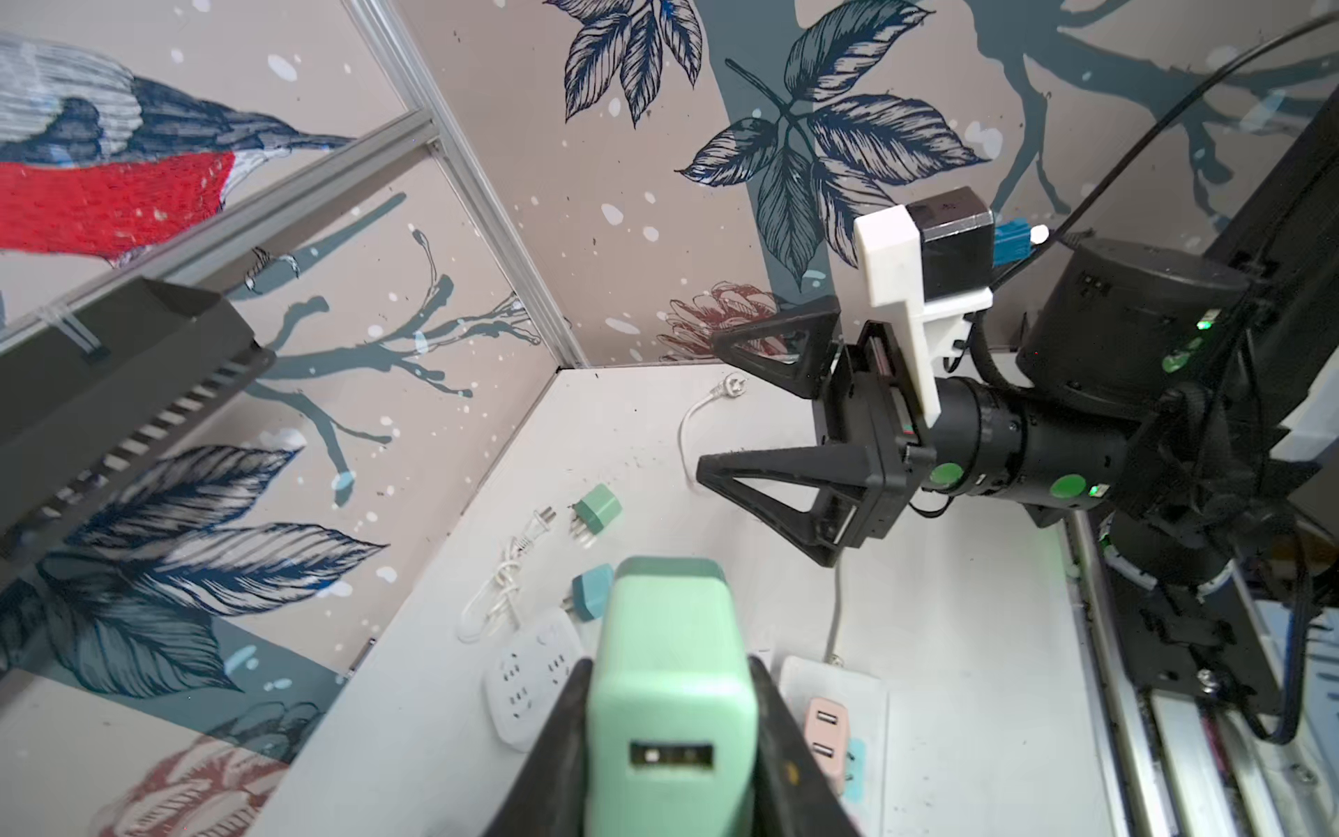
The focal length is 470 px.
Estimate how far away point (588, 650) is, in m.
0.48
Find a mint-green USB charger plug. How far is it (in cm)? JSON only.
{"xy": [671, 704], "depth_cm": 6.9}
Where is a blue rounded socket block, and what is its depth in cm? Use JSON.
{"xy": [593, 585], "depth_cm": 50.3}
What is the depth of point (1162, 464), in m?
0.24
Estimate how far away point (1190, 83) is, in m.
0.40
